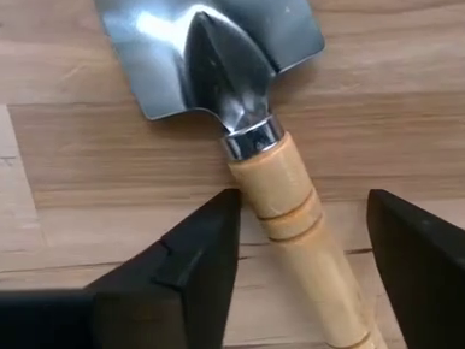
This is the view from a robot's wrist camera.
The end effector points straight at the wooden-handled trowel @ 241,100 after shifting 2 centimetres left and 3 centimetres up.
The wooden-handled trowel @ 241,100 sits 9 centimetres from the camera.
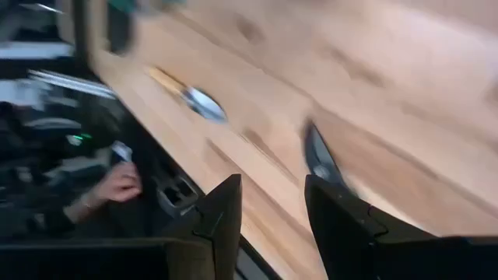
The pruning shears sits 25 centimetres from the camera.
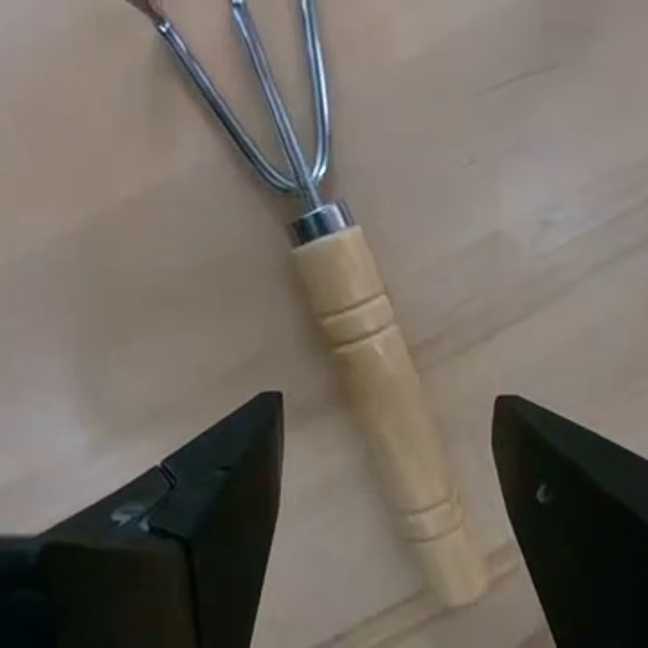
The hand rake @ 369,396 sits 14 centimetres from the camera.
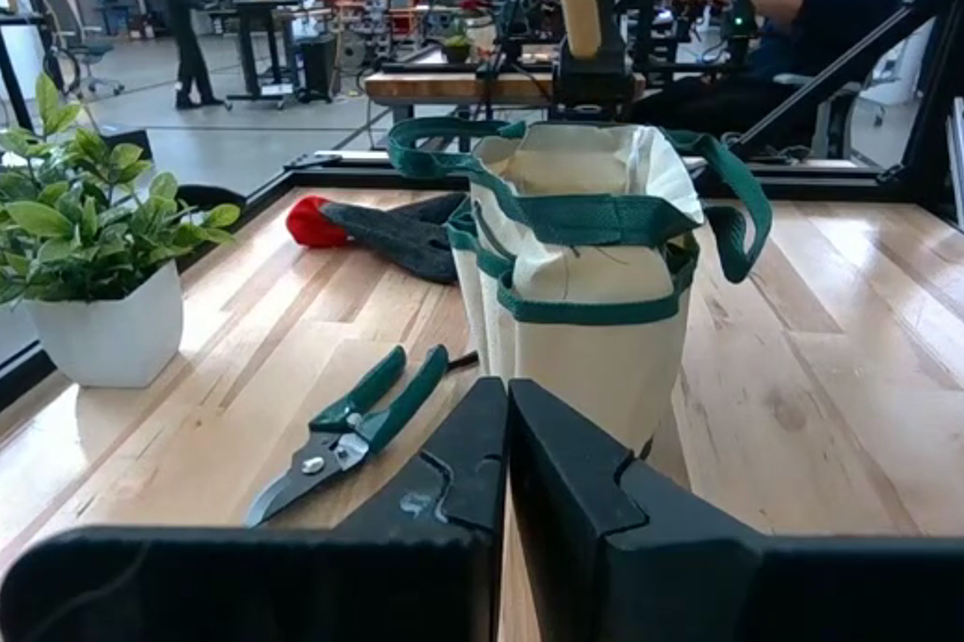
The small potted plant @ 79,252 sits 32 centimetres from the camera.
